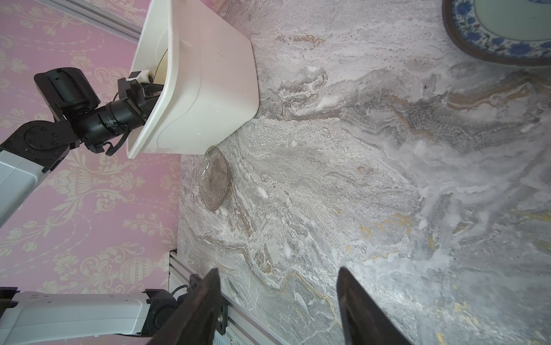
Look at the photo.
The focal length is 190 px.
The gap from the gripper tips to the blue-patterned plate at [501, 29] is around 27 centimeters.
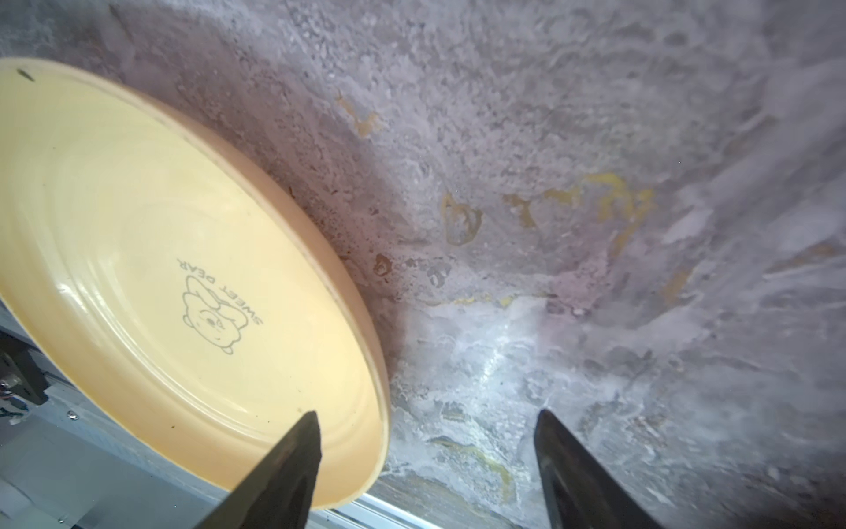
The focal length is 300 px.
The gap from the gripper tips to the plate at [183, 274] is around 13 centimeters.
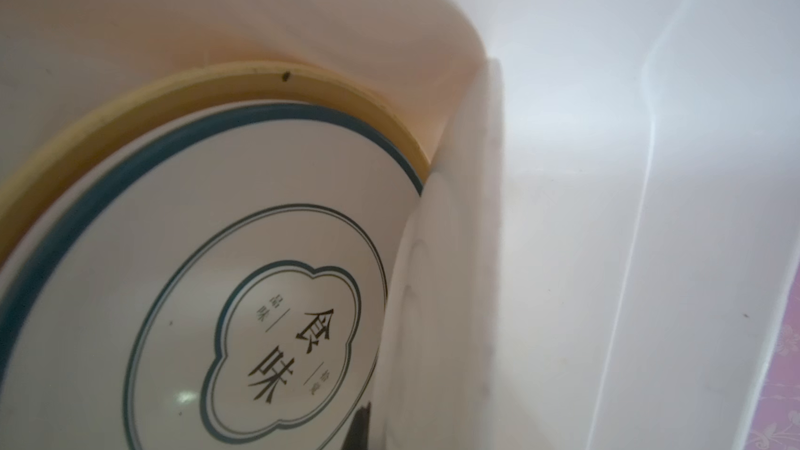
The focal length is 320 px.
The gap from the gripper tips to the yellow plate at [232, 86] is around 10 centimeters.
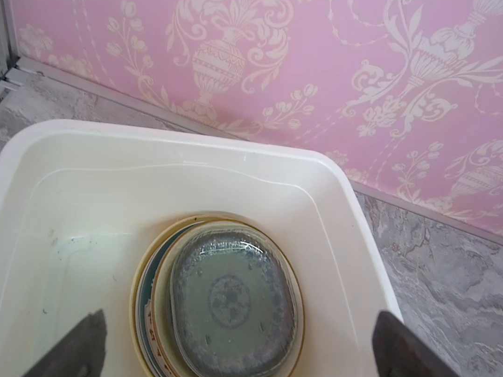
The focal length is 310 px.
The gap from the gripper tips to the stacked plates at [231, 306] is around 29 centimeters.
